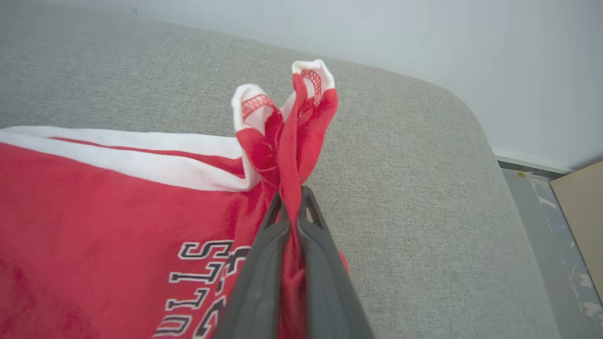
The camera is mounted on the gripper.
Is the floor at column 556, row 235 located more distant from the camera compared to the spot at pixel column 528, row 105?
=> yes
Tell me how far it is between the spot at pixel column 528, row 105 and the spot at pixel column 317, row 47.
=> About 19.0 in apart.
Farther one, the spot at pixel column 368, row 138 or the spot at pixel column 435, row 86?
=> The spot at pixel column 435, row 86 is more distant.
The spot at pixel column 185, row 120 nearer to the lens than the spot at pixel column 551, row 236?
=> yes
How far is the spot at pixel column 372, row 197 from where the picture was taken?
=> 7.3 in or so.
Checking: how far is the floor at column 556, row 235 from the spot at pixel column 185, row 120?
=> ~40.6 in
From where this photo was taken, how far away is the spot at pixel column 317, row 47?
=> The camera is 15.9 in from the spot at pixel column 317, row 47.
